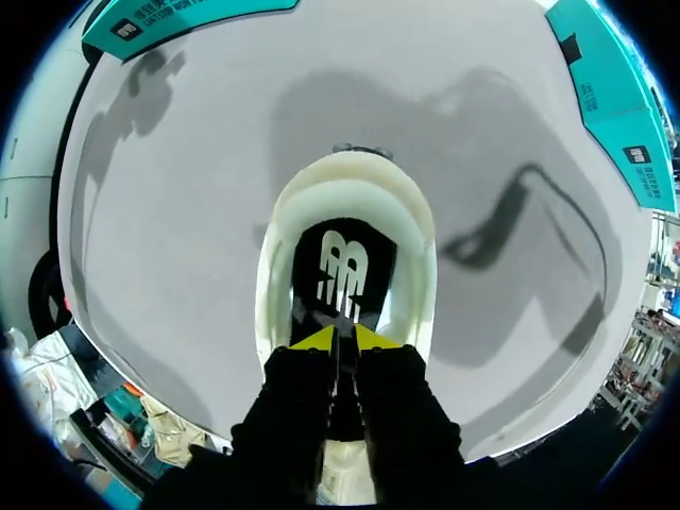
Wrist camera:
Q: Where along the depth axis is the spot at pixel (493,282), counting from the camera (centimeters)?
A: 17.2
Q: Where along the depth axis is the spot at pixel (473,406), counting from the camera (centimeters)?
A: 19.7
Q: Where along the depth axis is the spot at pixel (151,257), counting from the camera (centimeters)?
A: 18.2
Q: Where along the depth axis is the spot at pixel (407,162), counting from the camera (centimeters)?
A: 16.2
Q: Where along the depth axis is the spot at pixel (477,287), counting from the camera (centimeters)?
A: 17.3
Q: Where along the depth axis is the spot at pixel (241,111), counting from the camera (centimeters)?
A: 15.9
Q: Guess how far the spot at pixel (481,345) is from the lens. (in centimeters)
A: 18.2
